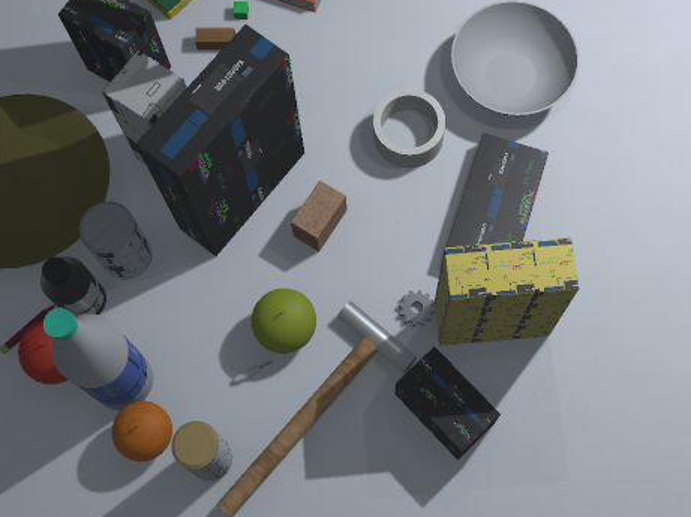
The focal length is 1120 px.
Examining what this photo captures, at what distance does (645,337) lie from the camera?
142.5 centimetres

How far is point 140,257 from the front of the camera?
1.420 metres

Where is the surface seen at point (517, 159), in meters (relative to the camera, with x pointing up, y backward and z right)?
(0.130, -1.461, 0.227)

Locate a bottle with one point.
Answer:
(98,358)

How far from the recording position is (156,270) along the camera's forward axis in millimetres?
1469

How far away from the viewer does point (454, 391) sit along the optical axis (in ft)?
4.383

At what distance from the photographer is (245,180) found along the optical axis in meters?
1.377

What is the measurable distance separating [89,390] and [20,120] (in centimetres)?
43.5

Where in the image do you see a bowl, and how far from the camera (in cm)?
(514, 57), 154.0 cm

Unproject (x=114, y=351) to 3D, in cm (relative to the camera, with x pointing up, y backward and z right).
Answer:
(-10.0, -123.9, -25.0)

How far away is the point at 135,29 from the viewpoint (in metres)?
1.397

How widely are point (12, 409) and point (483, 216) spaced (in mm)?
636

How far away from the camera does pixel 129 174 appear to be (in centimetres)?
150.9

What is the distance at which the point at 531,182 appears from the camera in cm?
145.1
